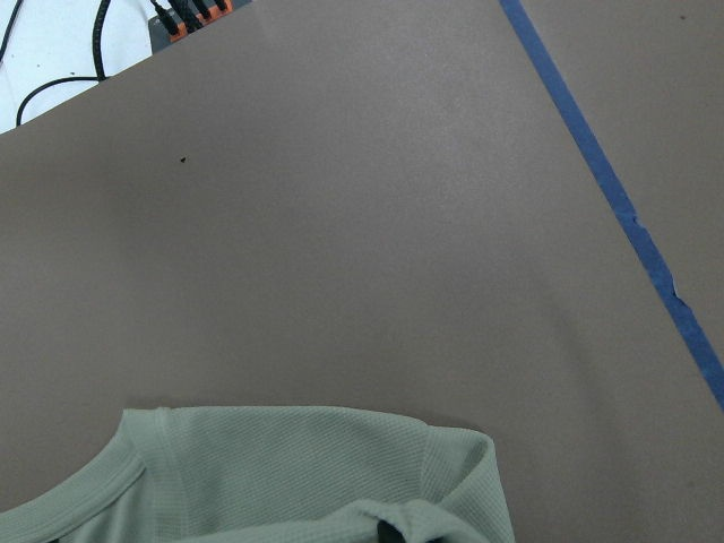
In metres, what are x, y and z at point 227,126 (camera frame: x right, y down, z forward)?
(-0.084, -0.089, 0.323)

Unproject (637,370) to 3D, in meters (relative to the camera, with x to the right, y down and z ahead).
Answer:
(0.135, 0.050, 0.257)

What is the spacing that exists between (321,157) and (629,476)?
0.761ft

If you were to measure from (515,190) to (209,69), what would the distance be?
205 millimetres

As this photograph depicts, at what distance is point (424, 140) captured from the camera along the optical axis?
298 millimetres

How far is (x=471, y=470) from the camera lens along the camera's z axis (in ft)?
0.86

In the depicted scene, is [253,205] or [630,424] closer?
[630,424]

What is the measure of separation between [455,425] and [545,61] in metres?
0.21

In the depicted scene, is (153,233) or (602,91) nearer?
(602,91)

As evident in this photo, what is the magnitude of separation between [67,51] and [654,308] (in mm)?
525

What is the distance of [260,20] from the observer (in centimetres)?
33.2

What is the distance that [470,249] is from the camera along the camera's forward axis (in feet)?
0.93

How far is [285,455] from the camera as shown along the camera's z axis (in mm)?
280

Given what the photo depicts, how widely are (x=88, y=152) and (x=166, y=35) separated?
0.15 m

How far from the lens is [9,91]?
489 mm

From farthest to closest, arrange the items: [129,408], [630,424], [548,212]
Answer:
[129,408] → [548,212] → [630,424]

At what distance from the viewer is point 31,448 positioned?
309 millimetres

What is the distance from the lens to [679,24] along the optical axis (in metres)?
0.28

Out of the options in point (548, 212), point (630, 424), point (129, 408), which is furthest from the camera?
point (129, 408)

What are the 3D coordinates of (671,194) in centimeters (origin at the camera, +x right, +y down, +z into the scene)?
(15.8, -3.9, 26.8)

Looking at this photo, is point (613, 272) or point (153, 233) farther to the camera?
point (153, 233)

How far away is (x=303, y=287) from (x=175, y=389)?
0.09 metres

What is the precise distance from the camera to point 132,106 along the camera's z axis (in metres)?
0.34
